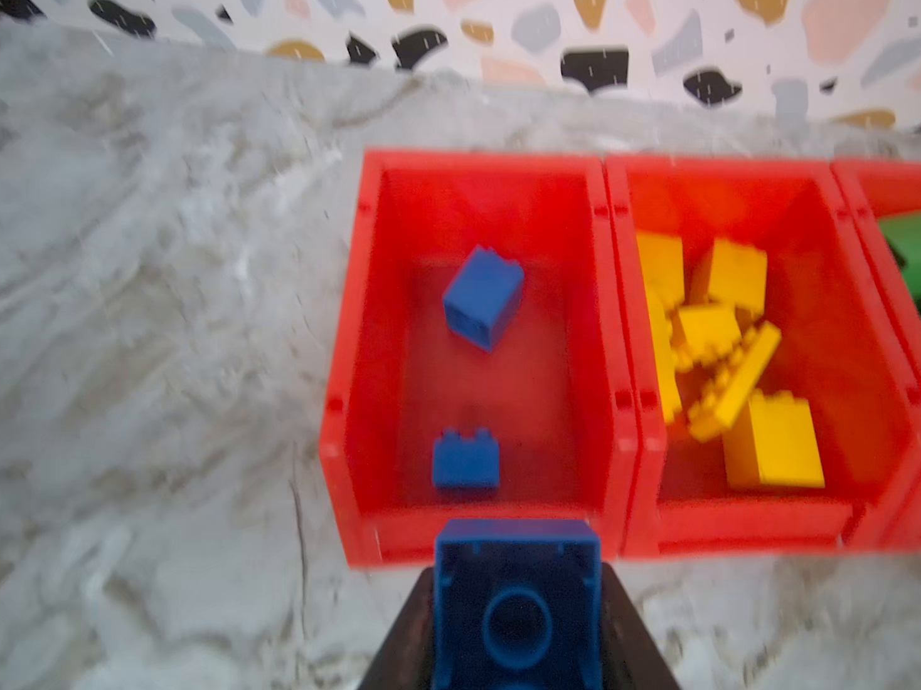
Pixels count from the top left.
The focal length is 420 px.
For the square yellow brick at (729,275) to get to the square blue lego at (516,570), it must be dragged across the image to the left.
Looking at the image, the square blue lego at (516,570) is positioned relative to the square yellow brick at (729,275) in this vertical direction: down.
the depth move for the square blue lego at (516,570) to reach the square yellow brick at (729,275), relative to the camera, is farther
